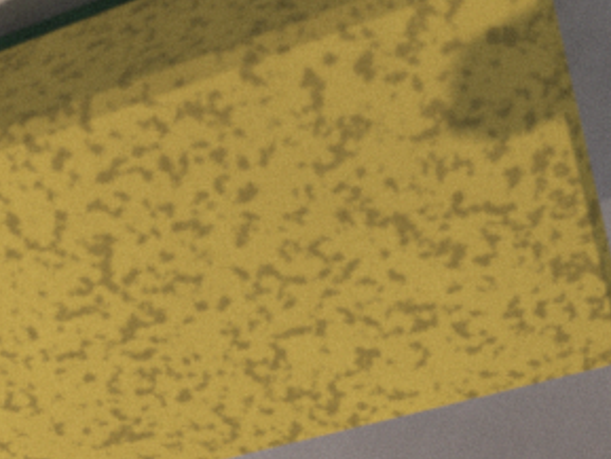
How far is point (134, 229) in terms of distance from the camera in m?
0.117

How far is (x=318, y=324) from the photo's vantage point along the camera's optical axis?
0.128m

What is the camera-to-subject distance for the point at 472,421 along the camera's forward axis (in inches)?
7.73

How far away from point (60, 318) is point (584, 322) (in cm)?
7.2

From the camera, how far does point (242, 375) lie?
0.133 meters

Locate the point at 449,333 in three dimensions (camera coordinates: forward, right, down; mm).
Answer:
(129, 20, 14)

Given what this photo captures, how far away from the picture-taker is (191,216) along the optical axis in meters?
0.116

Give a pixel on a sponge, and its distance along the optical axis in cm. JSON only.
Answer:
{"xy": [233, 202], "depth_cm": 11.5}

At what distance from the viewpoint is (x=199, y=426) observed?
140mm

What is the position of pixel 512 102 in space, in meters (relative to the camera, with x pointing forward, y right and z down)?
(0.108, 0.024, -0.015)

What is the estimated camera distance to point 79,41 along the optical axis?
0.406 feet

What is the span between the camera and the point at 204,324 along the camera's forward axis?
0.127 metres
